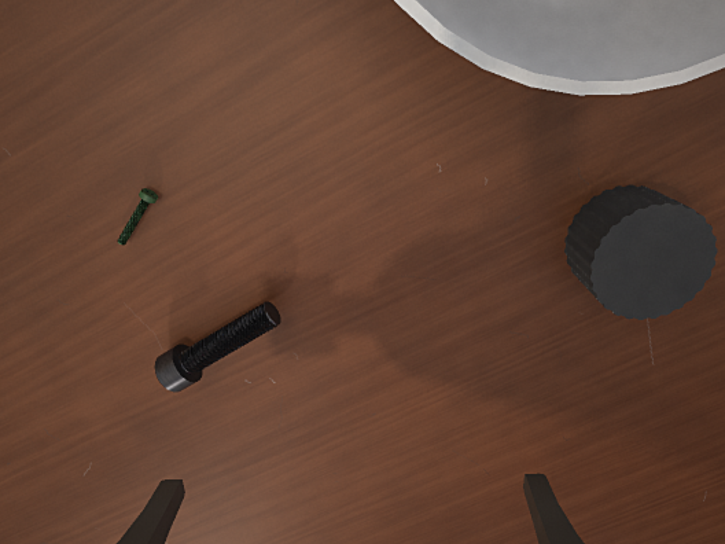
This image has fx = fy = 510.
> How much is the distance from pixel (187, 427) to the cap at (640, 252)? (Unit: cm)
18.4
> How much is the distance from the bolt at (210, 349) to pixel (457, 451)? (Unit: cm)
11.3
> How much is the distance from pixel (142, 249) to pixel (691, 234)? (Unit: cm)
18.3
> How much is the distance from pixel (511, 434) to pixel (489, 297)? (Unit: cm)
6.7
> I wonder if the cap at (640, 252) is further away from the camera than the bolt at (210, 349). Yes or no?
No
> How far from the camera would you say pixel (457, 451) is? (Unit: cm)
21.9
